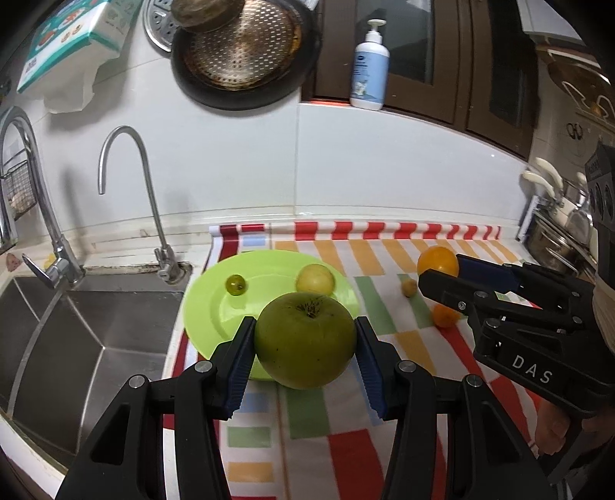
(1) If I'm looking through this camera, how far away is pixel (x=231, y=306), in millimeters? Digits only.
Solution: 291
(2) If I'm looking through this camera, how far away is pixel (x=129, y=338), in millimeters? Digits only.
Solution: 260
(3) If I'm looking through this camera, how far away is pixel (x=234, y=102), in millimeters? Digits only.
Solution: 281
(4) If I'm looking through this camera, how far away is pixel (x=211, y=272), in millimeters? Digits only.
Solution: 321
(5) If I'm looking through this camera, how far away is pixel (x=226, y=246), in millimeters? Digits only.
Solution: 416
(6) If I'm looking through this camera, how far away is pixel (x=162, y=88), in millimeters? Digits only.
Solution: 252
